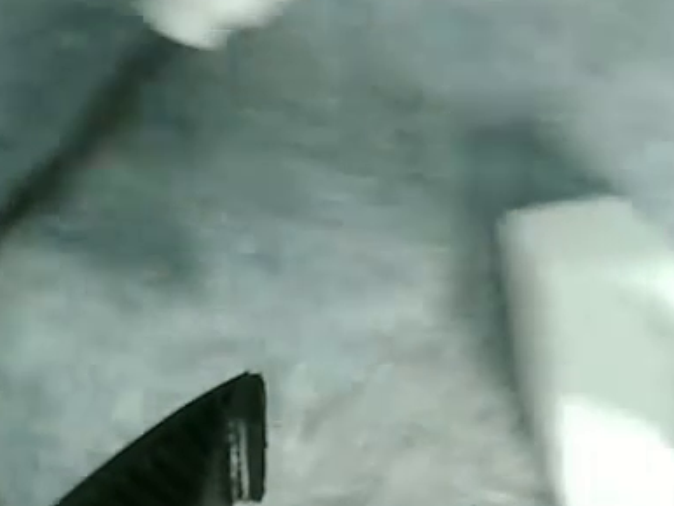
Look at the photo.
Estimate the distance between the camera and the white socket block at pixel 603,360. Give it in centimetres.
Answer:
11.6 centimetres
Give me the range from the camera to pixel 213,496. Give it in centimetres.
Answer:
10.2 centimetres
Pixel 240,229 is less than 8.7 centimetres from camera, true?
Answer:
no
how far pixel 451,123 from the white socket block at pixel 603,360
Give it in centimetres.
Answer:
4.3 centimetres
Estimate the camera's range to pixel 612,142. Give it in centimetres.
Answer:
12.6 centimetres
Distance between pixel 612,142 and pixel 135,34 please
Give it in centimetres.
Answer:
7.6 centimetres
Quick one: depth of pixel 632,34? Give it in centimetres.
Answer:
12.1 centimetres
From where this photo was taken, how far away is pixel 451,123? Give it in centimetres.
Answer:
12.5 centimetres
